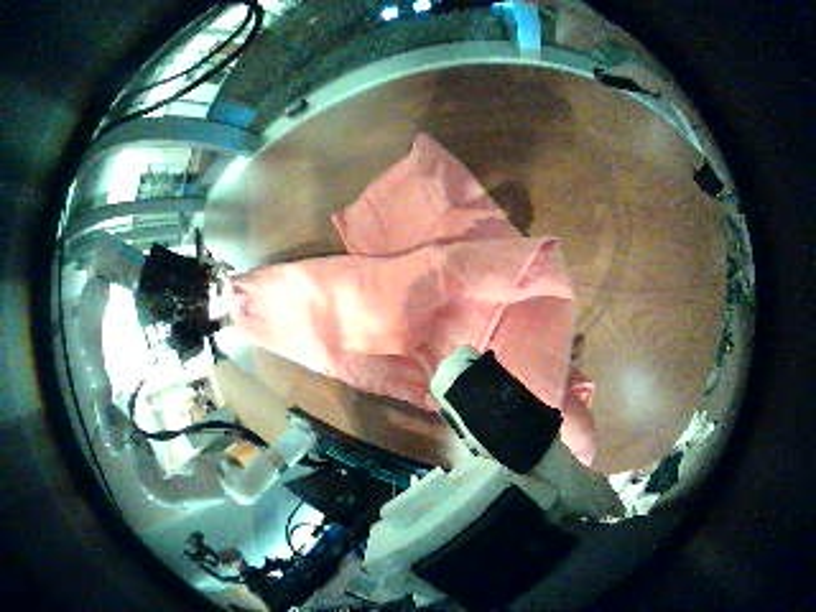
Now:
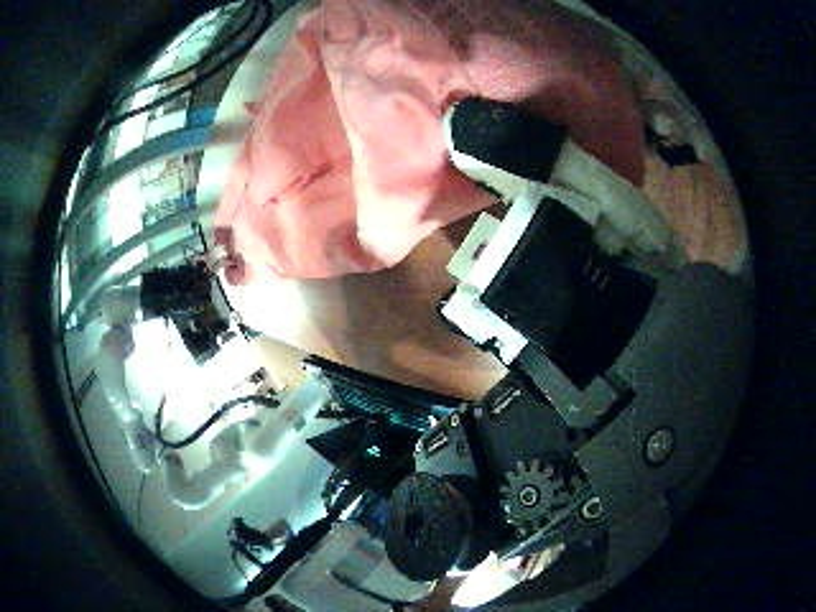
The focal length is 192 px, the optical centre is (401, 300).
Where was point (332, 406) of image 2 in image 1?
[309, 454]
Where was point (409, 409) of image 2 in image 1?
[394, 470]
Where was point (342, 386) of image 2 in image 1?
[325, 440]
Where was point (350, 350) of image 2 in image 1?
[371, 433]
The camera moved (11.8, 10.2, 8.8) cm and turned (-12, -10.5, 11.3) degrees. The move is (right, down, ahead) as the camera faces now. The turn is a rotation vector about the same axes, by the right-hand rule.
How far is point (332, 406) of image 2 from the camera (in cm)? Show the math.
Same point in image 1: (309, 454)
Lens distortion: too large to triangulate
Estimated depth ≈ 57.4 cm
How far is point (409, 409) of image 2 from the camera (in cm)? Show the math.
Same point in image 1: (394, 470)
Lens distortion: too large to triangulate
Estimated depth ≈ 36.4 cm
